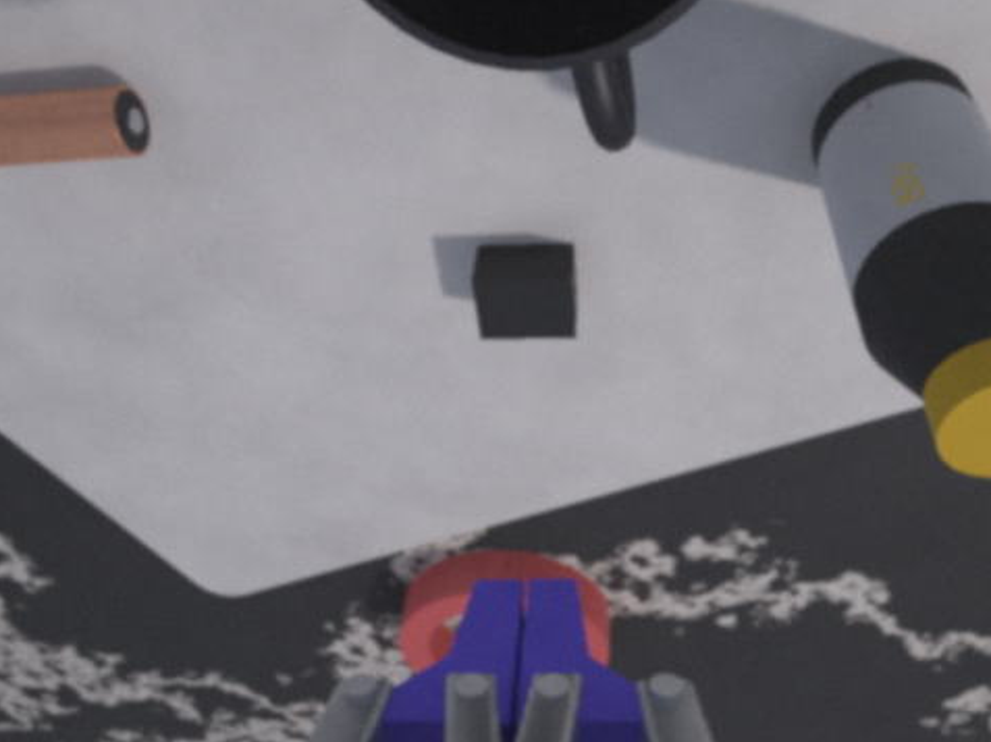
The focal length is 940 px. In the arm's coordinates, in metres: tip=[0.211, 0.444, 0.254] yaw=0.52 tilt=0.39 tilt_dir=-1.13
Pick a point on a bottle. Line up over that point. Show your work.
Bottle: pixel (948, 267)
Where the gripper would land: (569, 106)
Error right in the picture ≈ 0.088 m
Error up in the picture ≈ 0.009 m (measured parallel to the ground, though from here the point appears below the landing spot)
Picture right, in the arm's axes = (cos(yaw), sin(yaw)) = (cos(0.52), sin(0.52)) = (0.868, 0.497)
Picture up, in the arm's axes = (-sin(yaw), cos(yaw)) = (-0.497, 0.868)
Move = error right × picture right + error up × picture up = 0.088 × (0.868, 0.497) + 0.009 × (-0.497, 0.868) = (0.072, 0.052) m
Goal = tip + move = (0.211, 0.444) + (0.072, 0.052) = (0.283, 0.496) m
Distance to move = √(0.072² + 0.052²) = 0.089 m
Lined up already (within 0.02 m)? 0.089 ≥ 0.02, so no
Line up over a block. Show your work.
Block: pixel (526, 292)
Where the gripper would land: (569, 106)
Error right in the picture ≈ -0.014 m
Error up in the picture ≈ -0.055 m
Picture right, in the arm's axes = (cos(yaw), sin(yaw)) = (cos(0.52), sin(0.52)) = (0.868, 0.497)
Picture up, in the arm's axes = (-sin(yaw), cos(yaw)) = (-0.497, 0.868)
Move = error right × picture right + error up × picture up = -0.014 × (0.868, 0.497) + (-0.055) × (-0.497, 0.868) = (0.015, -0.055) m
Goal = tip + move = (0.211, 0.444) + (0.015, -0.055) = (0.226, 0.389) m
Distance to move = √(0.015² + (-0.055)²) = 0.057 m
Lined up already (within 0.02 m)? 0.057 ≥ 0.02, so no
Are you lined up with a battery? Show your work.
Battery: pixel (23, 129)
Where the gripper would land: (569, 106)
Error right in the picture ≈ -0.160 m
Error up in the picture ≈ 0.004 m
Picture right, in the arm's axes = (cos(yaw), sin(yaw)) = (cos(0.52), sin(0.52)) = (0.868, 0.497)
Picture up, in the arm's axes = (-sin(yaw), cos(yaw)) = (-0.497, 0.868)
Move = error right × picture right + error up × picture up = -0.160 × (0.868, 0.497) + 0.004 × (-0.497, 0.868) = (-0.141, -0.076) m
Goal = tip + move = (0.211, 0.444) + (-0.141, -0.076) = (0.070, 0.368) m
Distance to move = √((-0.141)² + (-0.076)²) = 0.160 m
Lined up (within 0.02 m)? 0.160 ≥ 0.02, so no
